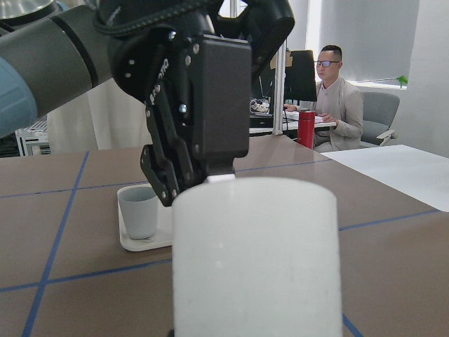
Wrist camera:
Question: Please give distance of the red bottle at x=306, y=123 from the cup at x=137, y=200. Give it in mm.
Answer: 845 mm

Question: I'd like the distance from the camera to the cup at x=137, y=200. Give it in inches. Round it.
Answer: 25 in

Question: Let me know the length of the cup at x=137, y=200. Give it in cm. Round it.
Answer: 10 cm

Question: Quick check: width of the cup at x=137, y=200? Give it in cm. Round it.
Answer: 6 cm

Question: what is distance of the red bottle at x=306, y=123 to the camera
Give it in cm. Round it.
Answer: 128 cm

